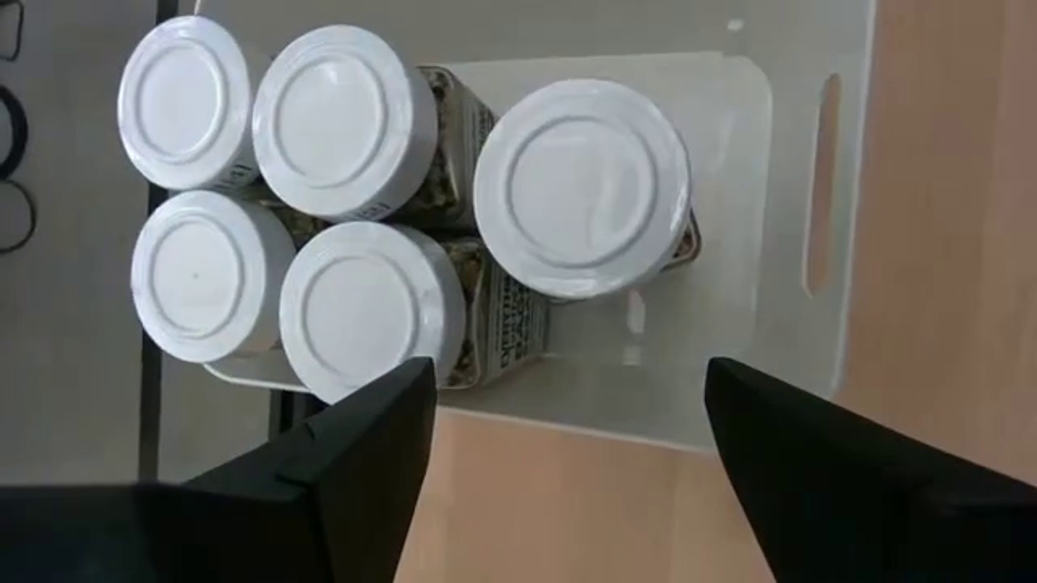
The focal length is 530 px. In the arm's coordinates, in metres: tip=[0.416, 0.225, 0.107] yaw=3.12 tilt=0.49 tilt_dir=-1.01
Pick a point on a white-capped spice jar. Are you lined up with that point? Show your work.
White-capped spice jar: pixel (585, 167)
Spot straight below the gripper: (624, 359)
Error right in the picture ≈ 0.005 m, ignoring height (the point only appears left of the landing spot because of the viewpoint)
Error up in the picture ≈ 0.044 m
Picture right, in the arm's axes = (cos(yaw), sin(yaw)) = (cos(3.12), sin(3.12)) = (-1.000, 0.022)
Picture up, in the arm's axes = (-sin(yaw), cos(yaw)) = (-0.022, -1.000)
Move = error right × picture right + error up × picture up = 0.005 × (-1.000, 0.022) + 0.044 × (-0.022, -1.000) = (-0.006, -0.044) m
Target = tip + move = (0.416, 0.225) + (-0.006, -0.044) = (0.410, 0.181) m
Length of the move = √((-0.006)² + (-0.044)²) = 0.044 m
Lined up (within 0.02 m)? 0.044 ≥ 0.02, so no
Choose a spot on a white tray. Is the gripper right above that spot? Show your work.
White tray: pixel (613, 386)
Spot straight below the gripper: (624, 359)
Error right in the picture ≈ -0.005 m
Error up in the picture ≈ -0.011 m
Picture right, in the arm's axes = (cos(yaw), sin(yaw)) = (cos(3.12), sin(3.12)) = (-1.000, 0.022)
Picture up, in the arm's axes = (-sin(yaw), cos(yaw)) = (-0.022, -1.000)
Move = error right × picture right + error up × picture up = -0.005 × (-1.000, 0.022) + (-0.011) × (-0.022, -1.000) = (0.005, 0.011) m
Target = tip + move = (0.416, 0.225) + (0.005, 0.011) = (0.421, 0.236) m
Length of the move = √(0.005² + 0.011²) = 0.012 m
Lined up (within 0.02 m)? 0.012 < 0.02, so yes
